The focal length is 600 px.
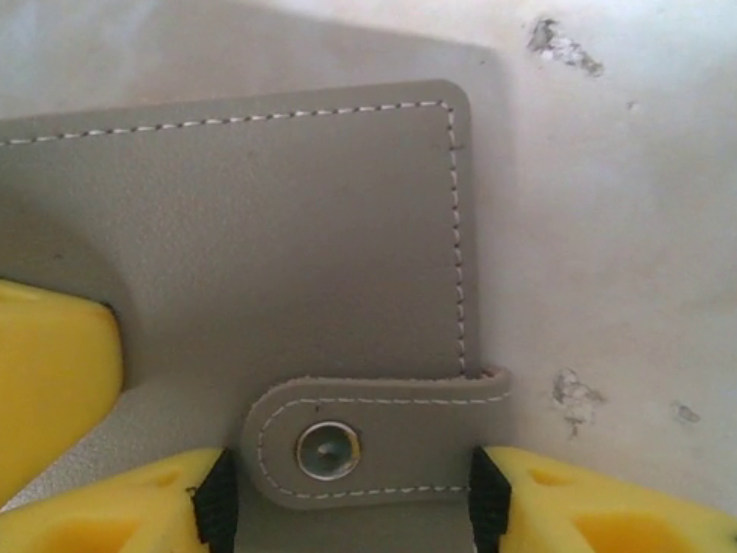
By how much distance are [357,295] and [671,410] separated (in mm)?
51

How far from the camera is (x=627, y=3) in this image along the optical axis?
8.4 cm

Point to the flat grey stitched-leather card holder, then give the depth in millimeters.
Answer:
(246, 228), 86 millimeters

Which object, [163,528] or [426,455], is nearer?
[163,528]

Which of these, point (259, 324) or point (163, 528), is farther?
point (259, 324)

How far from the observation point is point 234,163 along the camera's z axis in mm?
84

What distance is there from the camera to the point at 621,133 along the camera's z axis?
0.088m

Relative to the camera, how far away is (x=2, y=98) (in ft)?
0.418

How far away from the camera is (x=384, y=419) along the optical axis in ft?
0.298

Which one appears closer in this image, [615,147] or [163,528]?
[163,528]

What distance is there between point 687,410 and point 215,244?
75 millimetres

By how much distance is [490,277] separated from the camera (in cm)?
9.8

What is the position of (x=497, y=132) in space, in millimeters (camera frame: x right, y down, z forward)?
(20, -23, 94)

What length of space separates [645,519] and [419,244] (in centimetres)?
4.5

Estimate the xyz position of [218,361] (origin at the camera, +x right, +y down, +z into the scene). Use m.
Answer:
(-0.023, 0.013, 0.090)

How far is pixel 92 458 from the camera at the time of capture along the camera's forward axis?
0.094 meters

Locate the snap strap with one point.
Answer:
[382, 435]

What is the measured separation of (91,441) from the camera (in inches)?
3.66
